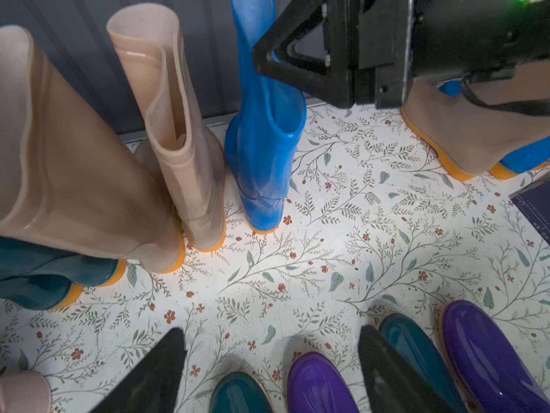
Placing a thin print of this photo face up on a lightbox and looking down, which side would the beige boot at (143, 28) appear on: left or right?

left

Which direction in the camera image, right or left, would you advise sending the gripper so it ends up farther from the beige boot at (143, 28)?

right

Tearing strips off a print of this image starting at its top, which of the bright blue boot at (255, 148) or the beige boot at (143, 28) is torn away first?

the beige boot

